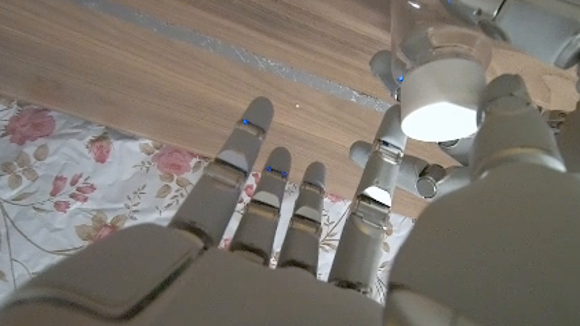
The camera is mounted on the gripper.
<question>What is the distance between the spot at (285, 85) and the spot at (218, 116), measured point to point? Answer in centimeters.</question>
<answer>12.3 cm</answer>
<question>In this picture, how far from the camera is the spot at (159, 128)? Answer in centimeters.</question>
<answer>49.6 cm</answer>
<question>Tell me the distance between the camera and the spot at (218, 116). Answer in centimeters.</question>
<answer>42.6 cm</answer>
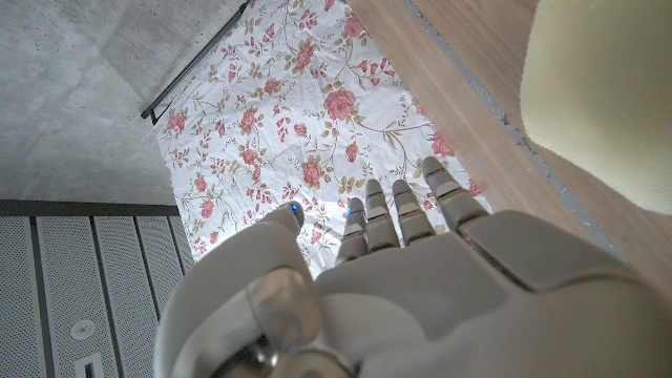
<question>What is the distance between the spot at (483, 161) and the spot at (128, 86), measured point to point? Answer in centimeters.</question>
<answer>116.0 cm</answer>
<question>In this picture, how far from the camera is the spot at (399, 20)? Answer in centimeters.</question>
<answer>32.9 cm</answer>
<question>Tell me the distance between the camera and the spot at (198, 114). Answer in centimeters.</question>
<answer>82.2 cm</answer>
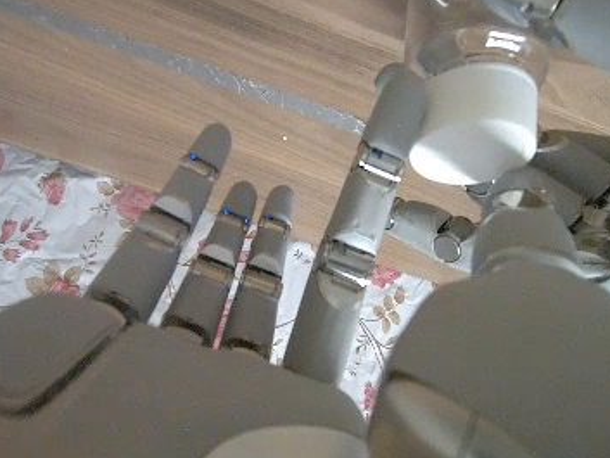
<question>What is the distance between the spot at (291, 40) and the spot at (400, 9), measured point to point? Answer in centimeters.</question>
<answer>7.2 cm</answer>
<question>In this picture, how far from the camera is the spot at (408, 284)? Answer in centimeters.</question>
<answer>59.3 cm</answer>
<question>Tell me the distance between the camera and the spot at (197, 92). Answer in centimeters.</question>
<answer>32.9 cm</answer>
